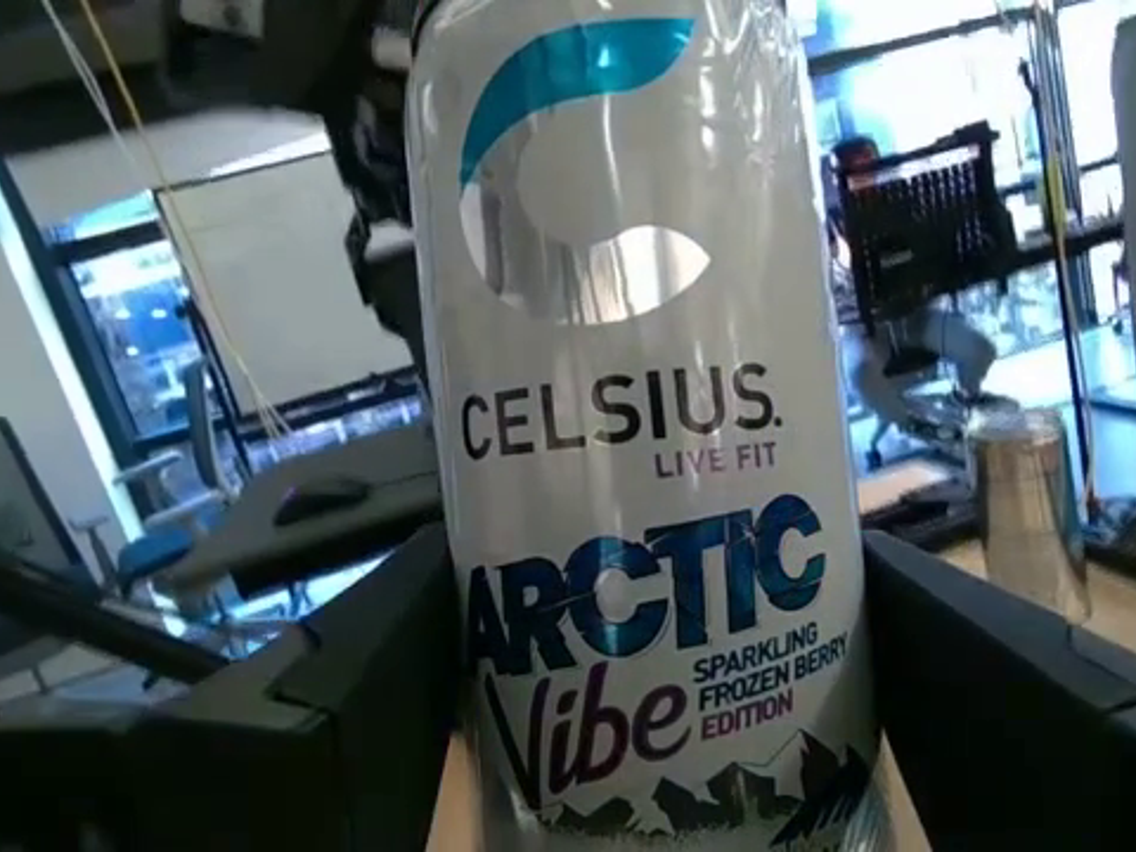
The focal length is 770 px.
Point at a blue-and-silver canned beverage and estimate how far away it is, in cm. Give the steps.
Position in the image: (640, 405)
Opposite edges: (440, 447), (842, 403)
Span in the image = sqrt((842 - 440)^2 + (447 - 403)^2) = 404 px
True span: about 4.6 cm
Depth = focal length * true span / span in the image = 770 * 4.6 / 404 = 8.8 cm
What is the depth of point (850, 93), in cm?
319.2
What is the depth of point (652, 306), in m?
0.080
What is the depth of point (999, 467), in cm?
42.5
